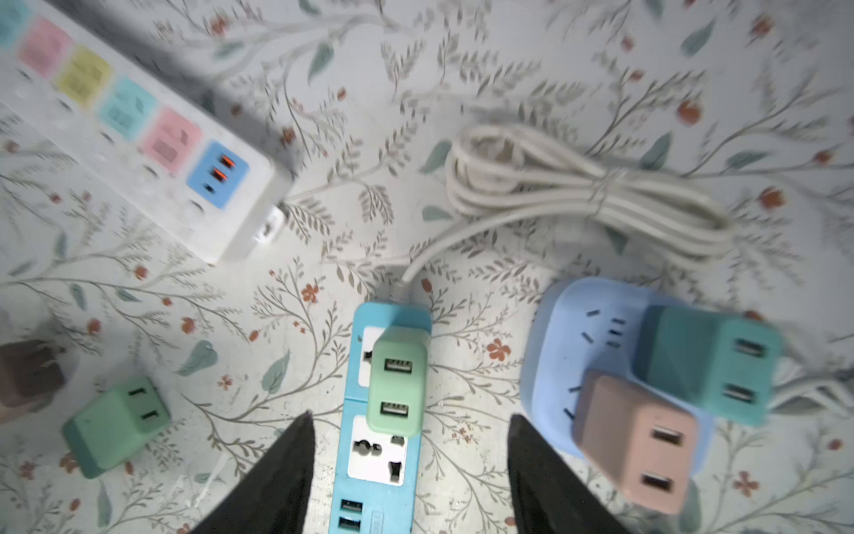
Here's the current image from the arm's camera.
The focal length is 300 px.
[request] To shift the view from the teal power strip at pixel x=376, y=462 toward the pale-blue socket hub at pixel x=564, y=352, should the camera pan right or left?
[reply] right
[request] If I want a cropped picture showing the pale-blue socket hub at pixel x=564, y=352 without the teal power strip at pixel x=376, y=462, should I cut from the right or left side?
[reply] left
